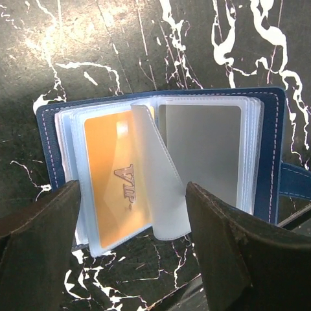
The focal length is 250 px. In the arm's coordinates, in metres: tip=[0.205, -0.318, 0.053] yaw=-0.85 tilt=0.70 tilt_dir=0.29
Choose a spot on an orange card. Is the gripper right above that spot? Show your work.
Orange card: at (110, 168)
Spot straight below the gripper: (124, 179)
Offset right in the picture ≈ -0.009 m
Offset up in the picture ≈ 0.008 m
Picture right, in the arm's axes = (cos(yaw), sin(yaw)) = (cos(-0.85), sin(-0.85)) = (0.660, -0.751)
Picture up, in the arm's axes = (-sin(yaw), cos(yaw)) = (0.751, 0.660)
Move = offset right * picture right + offset up * picture up = -0.009 * (0.660, -0.751) + 0.008 * (0.751, 0.660) = (0.000, 0.012) m
Target = tip + move = (0.205, -0.318) + (0.000, 0.012) = (0.205, -0.306) m
Length of the move = sqrt(0.000^2 + 0.012^2) = 0.012 m
Lined up (within 0.02 m)? 0.012 < 0.02, so yes
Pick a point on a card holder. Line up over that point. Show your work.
Card holder: at (271, 158)
Spot straight below the gripper: (124, 179)
Offset right in the picture ≈ 0.068 m
Offset up in the picture ≈ 0.020 m
Picture right, in the arm's axes = (cos(yaw), sin(yaw)) = (cos(-0.85), sin(-0.85)) = (0.660, -0.751)
Picture up, in the arm's axes = (-sin(yaw), cos(yaw)) = (0.751, 0.660)
Move = offset right * picture right + offset up * picture up = 0.068 * (0.660, -0.751) + 0.020 * (0.751, 0.660) = (0.060, -0.038) m
Target = tip + move = (0.205, -0.318) + (0.060, -0.038) = (0.265, -0.356) m
Length of the move = sqrt(0.060^2 + (-0.038)^2) = 0.071 m
Lined up to begin with (within 0.02 m)? 0.071 >= 0.02, so no
